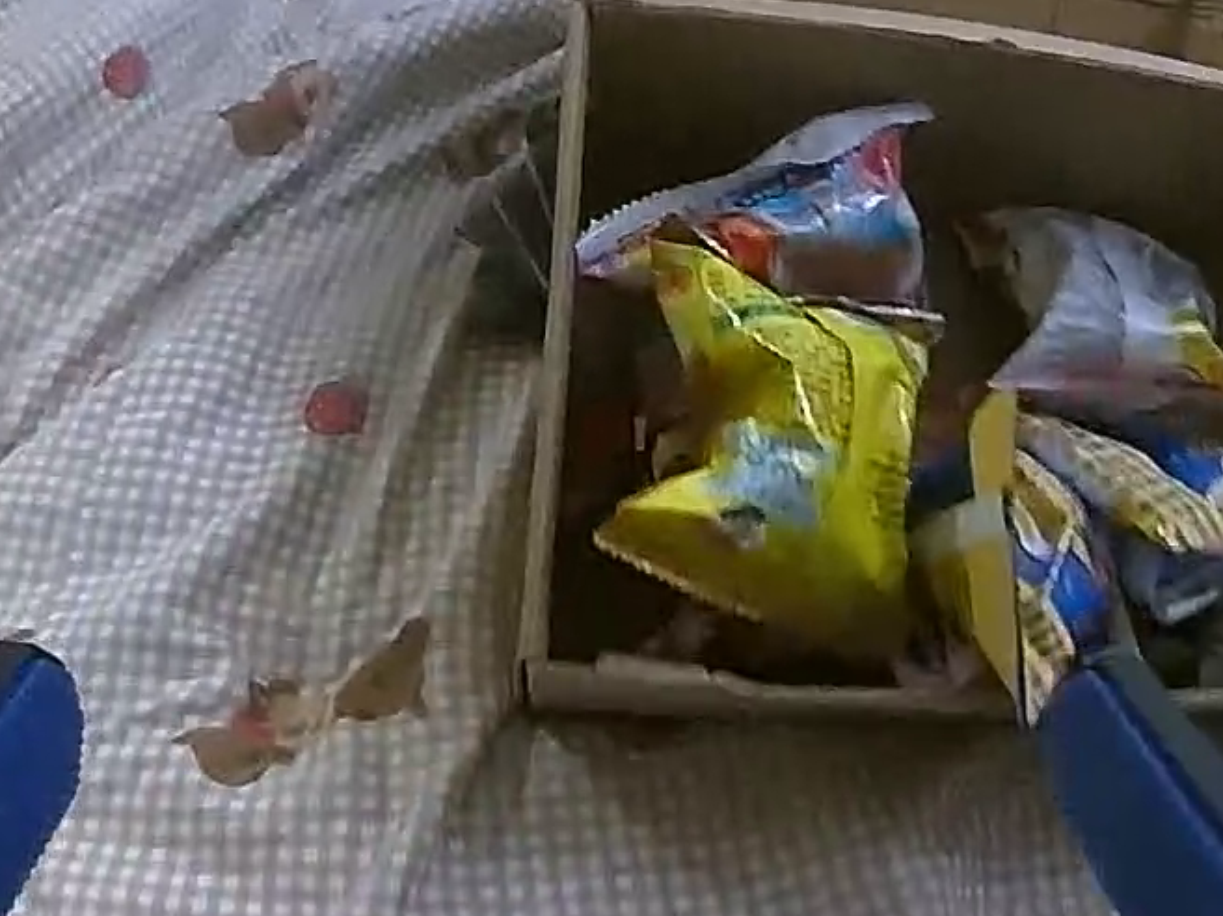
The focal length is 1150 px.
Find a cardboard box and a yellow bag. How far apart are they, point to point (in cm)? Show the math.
Cardboard box: at (1210, 114), depth ≈ 32.1 cm
Yellow bag: at (788, 518), depth ≈ 23.8 cm
Gap in the image plane ≈ 19.4 cm
Depth gap = 32.1 - 23.8 = 8.3 cm
Straight-line distance = √(gap in the image plane² + depth gap²) = √(19.4² + 8.3²) = 21.1 cm
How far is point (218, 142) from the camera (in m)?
0.434
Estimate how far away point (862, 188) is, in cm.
31.0
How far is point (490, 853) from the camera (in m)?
0.276
